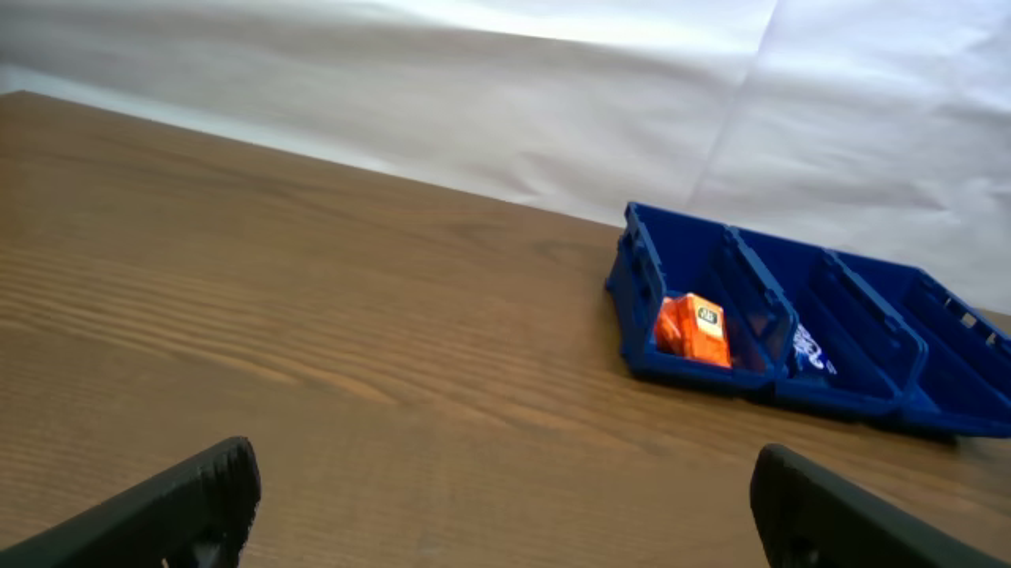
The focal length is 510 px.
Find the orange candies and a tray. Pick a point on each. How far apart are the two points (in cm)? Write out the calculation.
Orange candies: pixel (695, 330), depth ≈ 38.3 cm
Tray: pixel (743, 322), depth ≈ 40.2 cm
Difference across the image ≈ 4.5 cm
Depth difference = 40.2 − 38.3 = 1.9 cm
Distance = √(difference across the image² + depth difference²) = √(4.5² + 1.9²) = 4.9 cm
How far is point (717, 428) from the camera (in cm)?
36.2
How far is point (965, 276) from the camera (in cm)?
62.2
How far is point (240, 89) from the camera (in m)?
0.575
